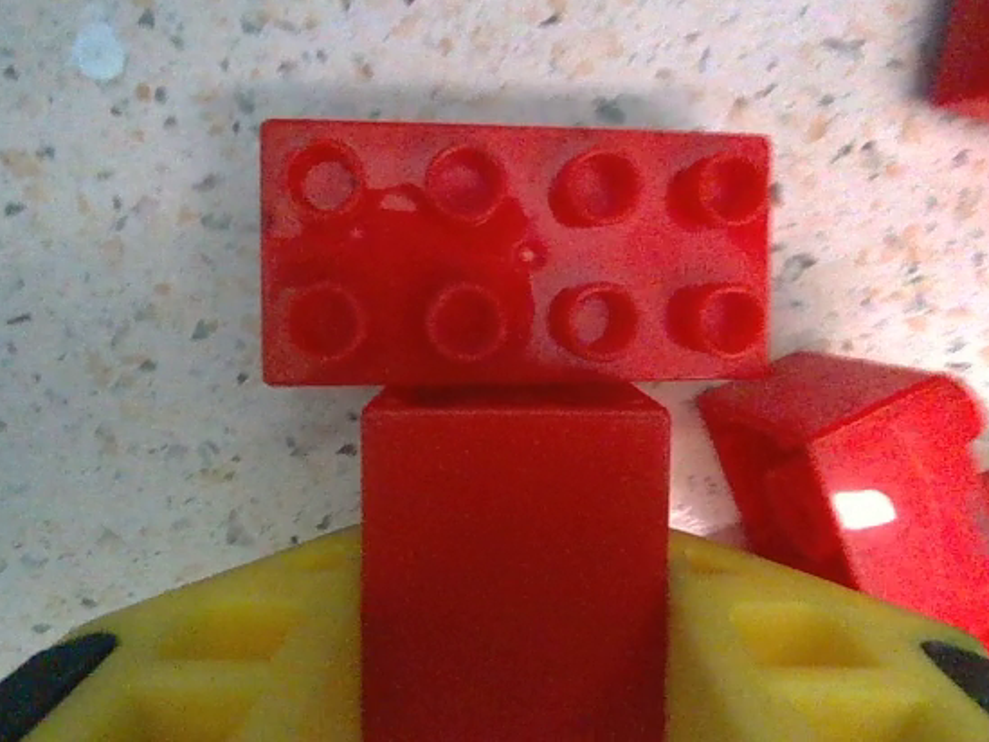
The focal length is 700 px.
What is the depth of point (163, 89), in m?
0.097
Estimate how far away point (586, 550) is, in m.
0.072
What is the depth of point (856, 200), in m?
0.112
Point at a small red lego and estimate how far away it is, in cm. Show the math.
Position in the image: (438, 254)
Endpoints: (262, 253), (766, 253)
Span in the image = 766 − 262 = 504 px
Real span ≈ 6.2 cm
Distance from the camera = focal length × real span ÷ span in the image = 700 × 6.2 ÷ 504 = 8.6 cm
